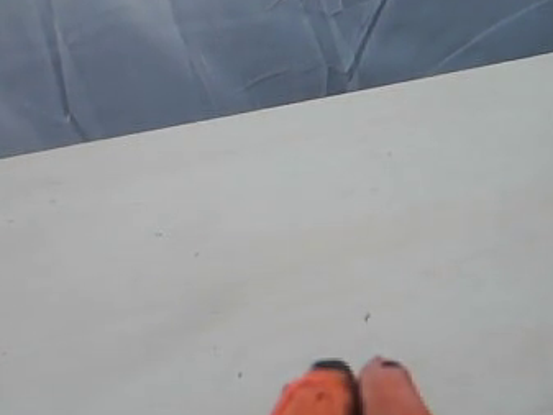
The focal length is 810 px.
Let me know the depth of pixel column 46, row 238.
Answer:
0.610 meters
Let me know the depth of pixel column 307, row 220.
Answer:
0.582 meters
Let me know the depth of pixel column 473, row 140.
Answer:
0.619 meters
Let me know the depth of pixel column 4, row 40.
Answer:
0.755 meters
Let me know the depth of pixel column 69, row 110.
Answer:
0.810 meters
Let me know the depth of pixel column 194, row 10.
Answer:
0.773 meters
